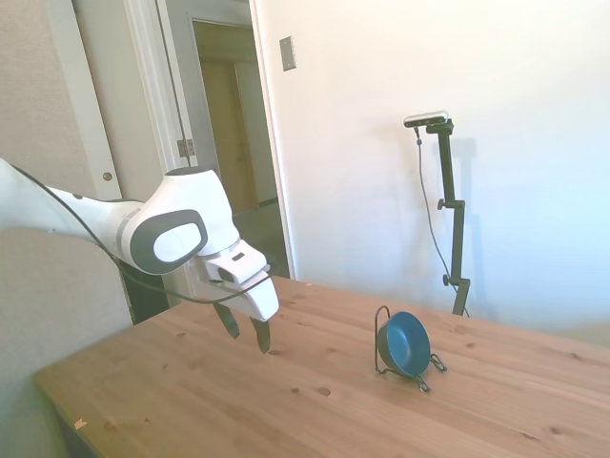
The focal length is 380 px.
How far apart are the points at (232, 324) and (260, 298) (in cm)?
17.7
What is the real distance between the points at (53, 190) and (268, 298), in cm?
34.1
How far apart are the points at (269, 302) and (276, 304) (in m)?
0.018
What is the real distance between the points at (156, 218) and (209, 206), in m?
0.082
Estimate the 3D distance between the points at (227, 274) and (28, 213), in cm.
27.0
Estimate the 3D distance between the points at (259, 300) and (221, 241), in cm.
11.0
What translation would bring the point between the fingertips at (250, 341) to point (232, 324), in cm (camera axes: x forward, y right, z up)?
1.4, -3.7, 2.8
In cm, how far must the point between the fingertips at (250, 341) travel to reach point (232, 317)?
5.8
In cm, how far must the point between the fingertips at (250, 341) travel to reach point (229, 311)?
6.9
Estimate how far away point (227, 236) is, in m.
0.600
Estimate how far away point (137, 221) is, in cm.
51.2
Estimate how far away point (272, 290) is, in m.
0.608
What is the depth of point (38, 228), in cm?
50.6
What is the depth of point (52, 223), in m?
0.516
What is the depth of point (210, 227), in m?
0.574
